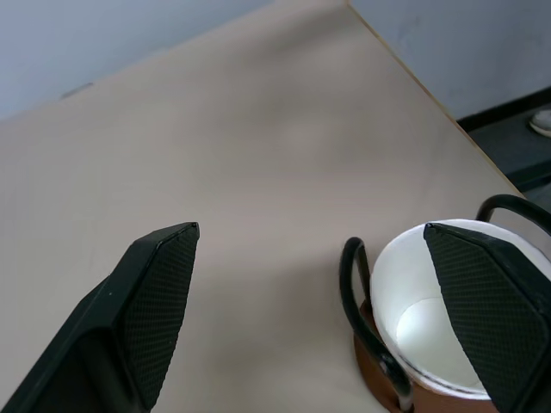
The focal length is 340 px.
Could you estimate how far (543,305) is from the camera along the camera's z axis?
0.06 metres

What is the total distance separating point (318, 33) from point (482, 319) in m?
0.47

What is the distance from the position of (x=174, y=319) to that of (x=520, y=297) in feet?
0.24

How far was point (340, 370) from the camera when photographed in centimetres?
24.0

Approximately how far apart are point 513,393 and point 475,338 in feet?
0.04

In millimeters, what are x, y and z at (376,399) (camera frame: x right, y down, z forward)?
(68, 129, 226)

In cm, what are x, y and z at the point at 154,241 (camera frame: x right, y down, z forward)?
(-2.8, 0.8, 7.8)

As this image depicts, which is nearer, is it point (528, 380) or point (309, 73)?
point (528, 380)

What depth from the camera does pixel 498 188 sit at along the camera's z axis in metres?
0.28

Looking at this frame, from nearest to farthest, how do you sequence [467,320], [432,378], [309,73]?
1. [467,320]
2. [432,378]
3. [309,73]

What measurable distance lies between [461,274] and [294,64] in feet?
1.36

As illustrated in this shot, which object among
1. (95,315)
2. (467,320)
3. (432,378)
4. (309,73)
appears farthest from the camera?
(309,73)

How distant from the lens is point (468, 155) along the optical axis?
0.30 meters

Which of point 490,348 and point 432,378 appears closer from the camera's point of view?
point 490,348

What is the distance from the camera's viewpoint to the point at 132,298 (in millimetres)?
62

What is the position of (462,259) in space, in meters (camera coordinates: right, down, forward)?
(0.047, 0.013, 0.084)

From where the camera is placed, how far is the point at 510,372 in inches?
2.63

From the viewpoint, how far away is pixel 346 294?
0.501 feet

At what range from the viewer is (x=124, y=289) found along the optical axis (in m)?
0.06

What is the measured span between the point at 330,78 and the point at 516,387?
39.4cm

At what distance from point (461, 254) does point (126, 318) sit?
0.08 metres

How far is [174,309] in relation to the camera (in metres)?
0.08
